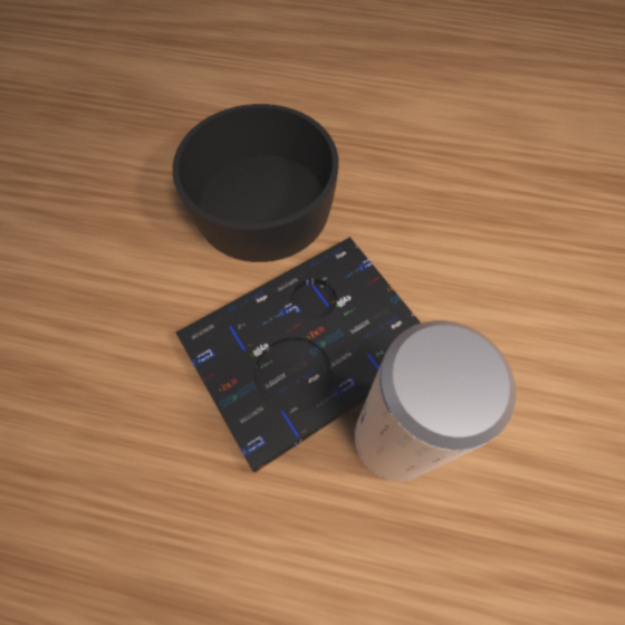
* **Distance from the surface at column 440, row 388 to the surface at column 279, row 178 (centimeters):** 27 cm
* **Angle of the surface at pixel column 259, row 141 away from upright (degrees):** 7 degrees
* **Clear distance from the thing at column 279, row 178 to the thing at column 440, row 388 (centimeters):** 13 cm
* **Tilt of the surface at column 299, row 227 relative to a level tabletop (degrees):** 87 degrees
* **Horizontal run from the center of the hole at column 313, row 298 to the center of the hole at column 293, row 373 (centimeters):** 6 cm
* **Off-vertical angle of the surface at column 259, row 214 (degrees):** 90 degrees
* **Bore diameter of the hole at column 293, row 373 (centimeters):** 5 cm
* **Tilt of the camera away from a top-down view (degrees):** 26 degrees
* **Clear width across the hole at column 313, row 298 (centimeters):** 3 cm
